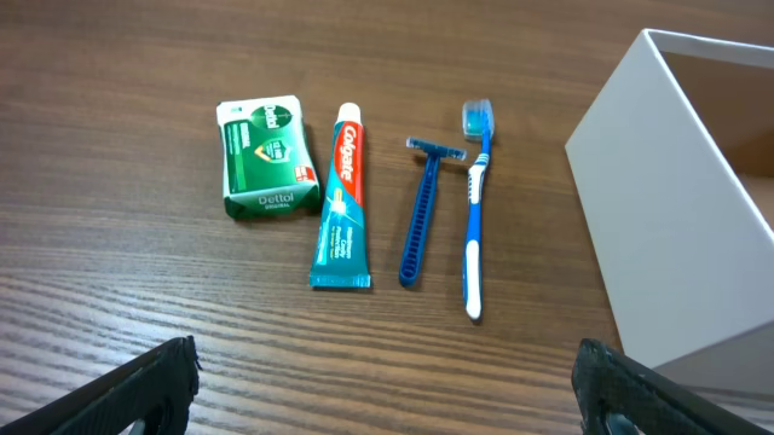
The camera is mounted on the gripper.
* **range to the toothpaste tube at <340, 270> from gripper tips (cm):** 13.2
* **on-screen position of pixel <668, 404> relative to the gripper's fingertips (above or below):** below
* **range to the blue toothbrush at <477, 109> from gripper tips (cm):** 27.0
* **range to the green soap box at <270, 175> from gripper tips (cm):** 16.8
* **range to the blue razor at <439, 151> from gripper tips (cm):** 21.0
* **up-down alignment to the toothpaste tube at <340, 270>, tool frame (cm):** down by 5.3
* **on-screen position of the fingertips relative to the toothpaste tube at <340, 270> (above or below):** below
